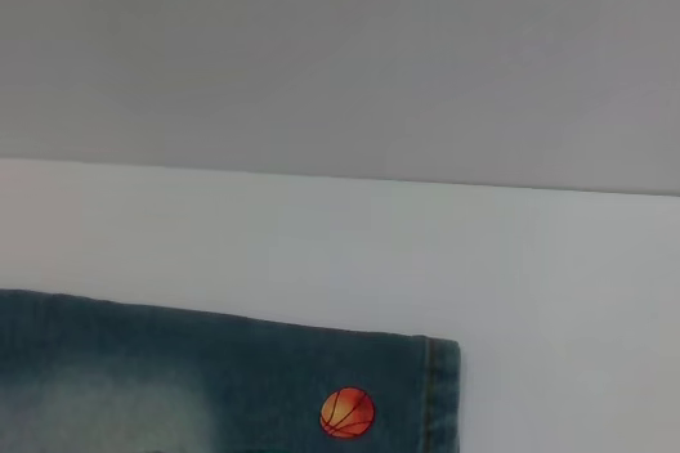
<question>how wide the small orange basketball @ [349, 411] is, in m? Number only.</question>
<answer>0.027</answer>
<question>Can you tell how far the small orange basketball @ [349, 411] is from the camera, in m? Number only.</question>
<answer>0.382</answer>
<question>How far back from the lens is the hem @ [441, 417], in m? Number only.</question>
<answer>0.379</answer>
